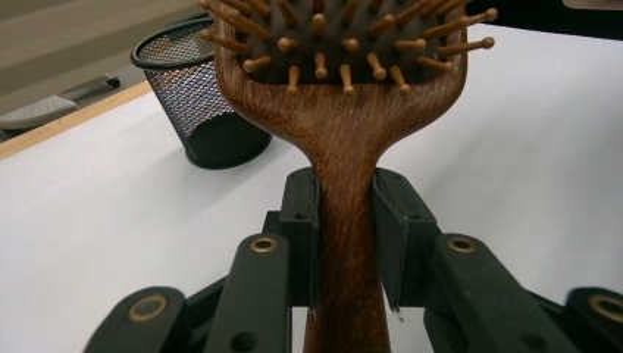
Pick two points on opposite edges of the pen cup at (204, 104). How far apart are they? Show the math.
Actual size ≈ 12.5 cm
Endpoints: (165, 29), (236, 165)
Size in the image = sqrt((236 - 165)^2 + (165 - 29)^2) = 153 px
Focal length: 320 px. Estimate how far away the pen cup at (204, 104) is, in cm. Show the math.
Depth = focal length * actual size / size in the image = 320 * 12.5 / 153 = 26.1 cm
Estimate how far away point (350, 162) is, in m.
0.083
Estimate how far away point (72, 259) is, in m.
0.223
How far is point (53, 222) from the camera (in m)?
0.252
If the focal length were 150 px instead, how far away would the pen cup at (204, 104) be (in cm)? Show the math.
Depth = focal length * actual size / size in the image = 150 * 12.5 / 153 = 12.3 cm
